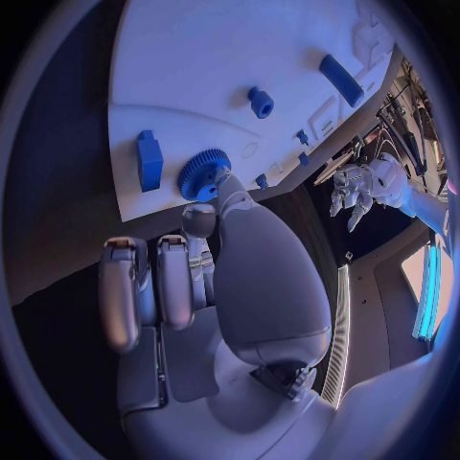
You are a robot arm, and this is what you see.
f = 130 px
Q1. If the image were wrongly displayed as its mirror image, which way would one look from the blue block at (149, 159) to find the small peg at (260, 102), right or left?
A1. Left

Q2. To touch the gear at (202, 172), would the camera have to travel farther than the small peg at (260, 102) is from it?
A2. Yes

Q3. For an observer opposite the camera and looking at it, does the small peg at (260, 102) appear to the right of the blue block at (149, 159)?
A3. No

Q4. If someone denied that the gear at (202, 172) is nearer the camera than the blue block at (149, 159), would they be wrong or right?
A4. Right

